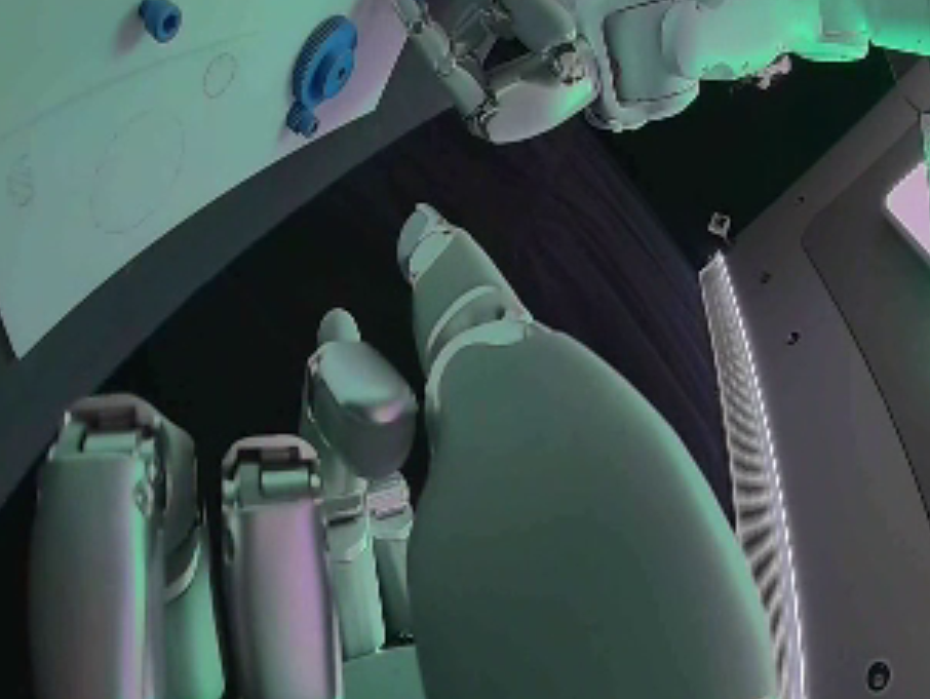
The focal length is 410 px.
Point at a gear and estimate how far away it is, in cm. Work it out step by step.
Position in the image: (324, 66)
Opposite edges: (291, 131), (346, 21)
Apparent size = √((346 - 291)² + (131 - 21)²) = 123 px
Real size ≈ 7.7 cm
Depth = focal length × real size / apparent size = 410 × 7.7 / 123 = 25.7 cm
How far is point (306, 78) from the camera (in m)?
0.24
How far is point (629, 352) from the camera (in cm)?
165.7
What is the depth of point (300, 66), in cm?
23.9
